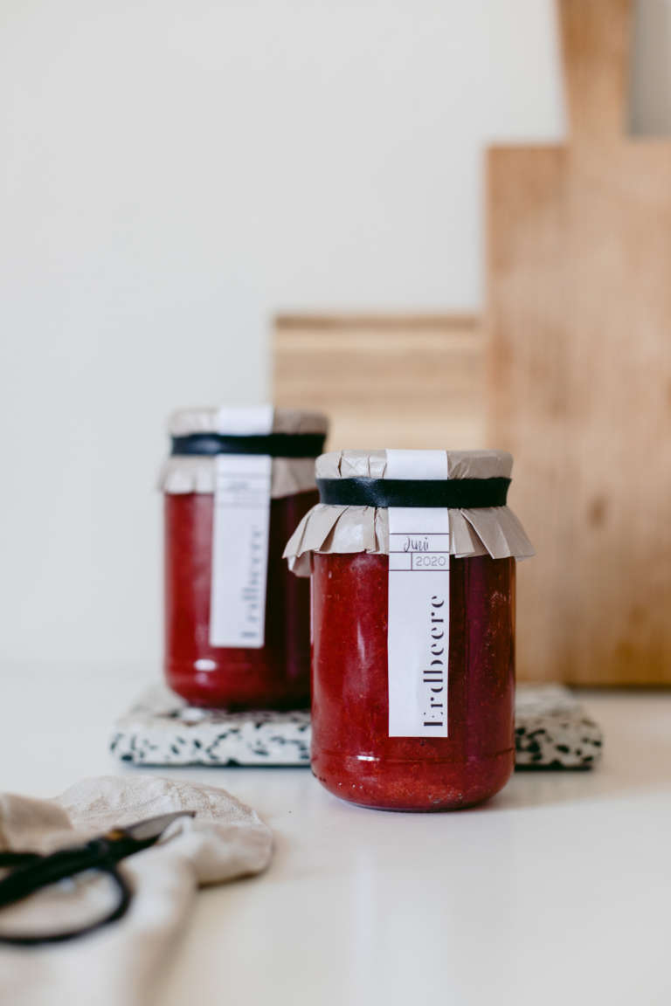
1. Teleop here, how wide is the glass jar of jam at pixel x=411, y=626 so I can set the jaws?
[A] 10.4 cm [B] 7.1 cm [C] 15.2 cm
B
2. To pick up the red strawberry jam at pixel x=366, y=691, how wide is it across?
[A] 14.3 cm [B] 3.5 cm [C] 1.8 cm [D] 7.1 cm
D
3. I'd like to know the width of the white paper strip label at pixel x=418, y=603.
2.0 cm.
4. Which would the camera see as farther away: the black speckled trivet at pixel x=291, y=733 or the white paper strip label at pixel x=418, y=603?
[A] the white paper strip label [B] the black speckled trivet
B
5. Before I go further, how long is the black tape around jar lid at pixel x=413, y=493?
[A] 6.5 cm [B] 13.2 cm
A
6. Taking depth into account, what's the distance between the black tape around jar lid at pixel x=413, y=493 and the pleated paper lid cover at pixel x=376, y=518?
1.6 cm.
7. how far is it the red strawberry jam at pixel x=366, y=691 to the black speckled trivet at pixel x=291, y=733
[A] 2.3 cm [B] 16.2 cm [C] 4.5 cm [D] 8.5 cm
D
